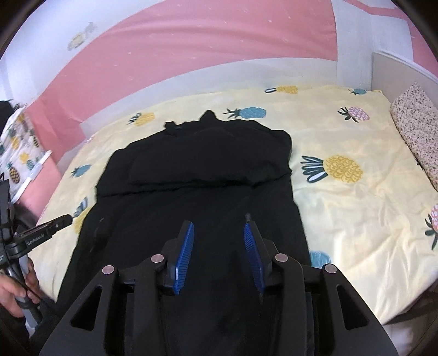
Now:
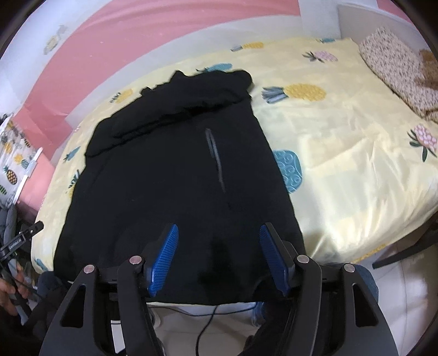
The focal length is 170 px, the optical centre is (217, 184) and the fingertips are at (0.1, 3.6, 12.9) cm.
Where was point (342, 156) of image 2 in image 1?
[367, 259]
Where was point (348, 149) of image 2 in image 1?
[374, 250]
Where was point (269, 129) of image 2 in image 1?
[308, 222]
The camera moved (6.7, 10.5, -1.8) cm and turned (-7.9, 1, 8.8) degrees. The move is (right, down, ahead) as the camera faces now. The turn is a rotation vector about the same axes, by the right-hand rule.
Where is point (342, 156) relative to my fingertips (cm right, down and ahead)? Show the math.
Same point in image 1: (367, 259)
Lens distortion: too large to triangulate
Depth ≈ 20.9 cm
Right of the camera ≈ 19.5 cm
Down from the camera ≈ -4.3 cm
From the fingertips = (right, down, depth) − fingertips = (19.5, -4.3, 20.9) − (0.1, 3.6, 12.9) = (19.4, -7.9, 8.0) cm
Would the fingertips close on that exact spot? no
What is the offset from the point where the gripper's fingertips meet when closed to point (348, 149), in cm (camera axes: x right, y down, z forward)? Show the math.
Same point in image 1: (374, 250)
Lens distortion: too large to triangulate
Depth ≈ 21.2 cm
Right of the camera ≈ 21.5 cm
Down from the camera ≈ -5.7 cm
From the fingertips = (right, down, depth) − fingertips = (21.5, -5.7, 21.2) − (0.1, 3.6, 12.9) = (21.4, -9.3, 8.3) cm
Would the fingertips close on that exact spot? no
